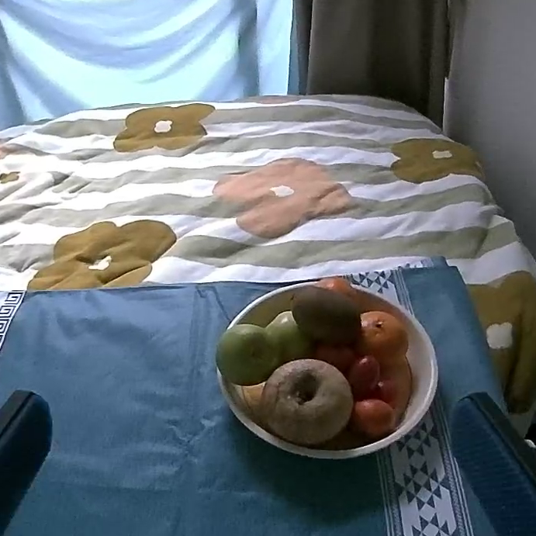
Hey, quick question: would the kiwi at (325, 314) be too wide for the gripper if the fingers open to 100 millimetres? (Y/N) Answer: N
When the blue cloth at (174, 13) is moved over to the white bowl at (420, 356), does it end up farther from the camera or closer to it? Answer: closer
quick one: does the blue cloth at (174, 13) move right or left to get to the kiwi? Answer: right
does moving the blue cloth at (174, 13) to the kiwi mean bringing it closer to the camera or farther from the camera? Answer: closer
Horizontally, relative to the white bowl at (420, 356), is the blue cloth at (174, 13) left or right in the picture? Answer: left
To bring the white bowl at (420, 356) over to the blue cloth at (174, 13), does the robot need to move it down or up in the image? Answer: up
